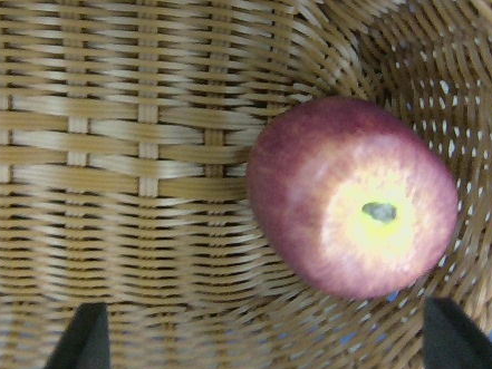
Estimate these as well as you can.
[request] Where along the depth axis is the red apple, counting from the camera (meters)?
[reply] The camera is 0.176 m from the red apple.
[request] How much jaw opening does the red apple require (meters)?
[reply] 0.080 m wide.
